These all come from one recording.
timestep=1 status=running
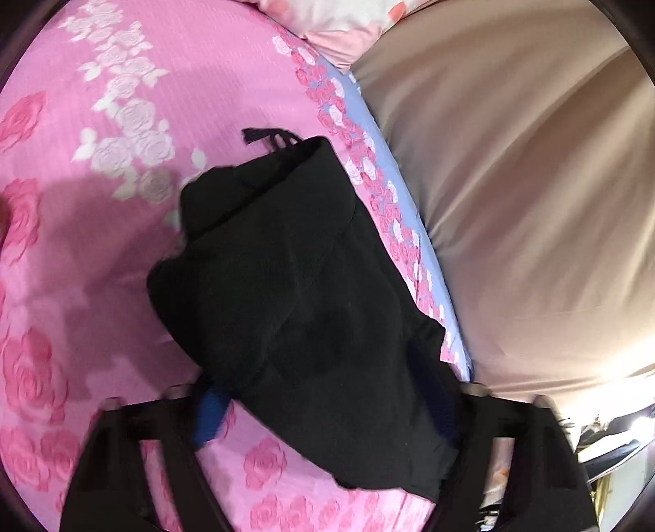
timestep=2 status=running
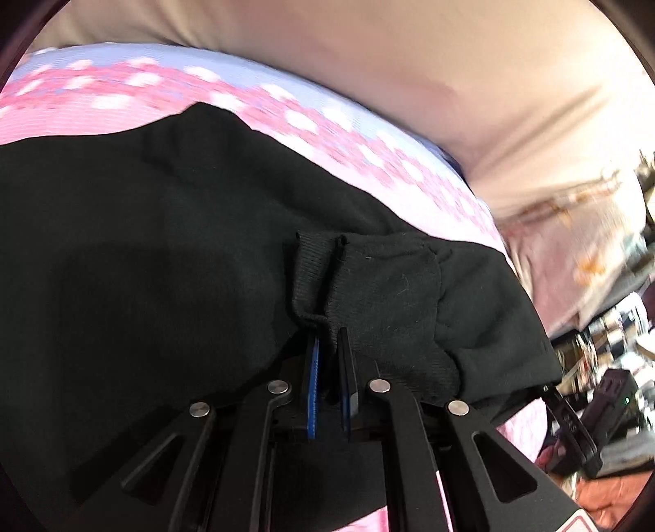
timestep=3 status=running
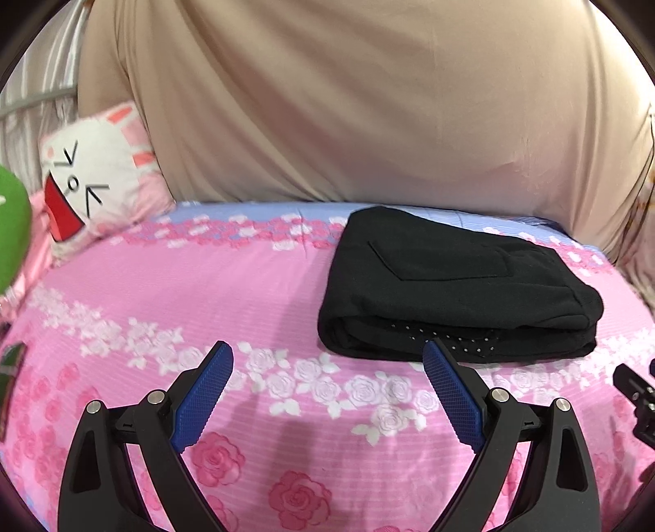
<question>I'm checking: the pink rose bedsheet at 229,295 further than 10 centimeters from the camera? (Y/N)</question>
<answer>Y</answer>
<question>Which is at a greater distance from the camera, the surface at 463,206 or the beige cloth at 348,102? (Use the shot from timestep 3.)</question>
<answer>surface at 463,206</answer>
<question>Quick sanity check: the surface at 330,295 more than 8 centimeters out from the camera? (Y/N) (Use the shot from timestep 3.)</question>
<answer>Y</answer>
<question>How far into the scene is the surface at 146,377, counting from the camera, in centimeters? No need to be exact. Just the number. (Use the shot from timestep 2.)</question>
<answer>9</answer>
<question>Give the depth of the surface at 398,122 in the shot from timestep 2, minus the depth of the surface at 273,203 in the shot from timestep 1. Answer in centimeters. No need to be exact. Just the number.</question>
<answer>26</answer>
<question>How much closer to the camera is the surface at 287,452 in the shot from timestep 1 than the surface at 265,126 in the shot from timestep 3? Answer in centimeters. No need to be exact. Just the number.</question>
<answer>26</answer>
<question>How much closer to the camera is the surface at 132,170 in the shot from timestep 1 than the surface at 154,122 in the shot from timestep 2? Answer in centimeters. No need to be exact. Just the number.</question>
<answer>4</answer>
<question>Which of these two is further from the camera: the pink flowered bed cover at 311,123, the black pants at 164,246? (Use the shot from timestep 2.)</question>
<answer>pink flowered bed cover</answer>
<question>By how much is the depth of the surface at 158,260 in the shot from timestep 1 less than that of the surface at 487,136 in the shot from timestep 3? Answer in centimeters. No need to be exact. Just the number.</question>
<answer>22</answer>
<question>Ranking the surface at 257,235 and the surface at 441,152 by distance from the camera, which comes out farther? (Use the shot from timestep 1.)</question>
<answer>surface at 441,152</answer>
